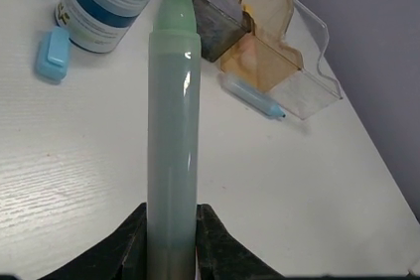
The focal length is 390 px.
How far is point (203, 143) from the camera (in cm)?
39.7
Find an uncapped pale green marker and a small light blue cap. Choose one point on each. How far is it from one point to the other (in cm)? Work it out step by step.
Uncapped pale green marker: pixel (174, 122), depth ≈ 10.3 cm
Small light blue cap: pixel (53, 54), depth ≈ 30.5 cm
Difference in the image plane ≈ 13.0 cm
Depth difference = 30.5 - 10.3 = 20.2 cm
Distance = √(difference in the image plane² + depth difference²) = √(13.0² + 20.2²) = 24.0 cm
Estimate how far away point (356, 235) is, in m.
0.502
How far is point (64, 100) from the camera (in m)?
0.315
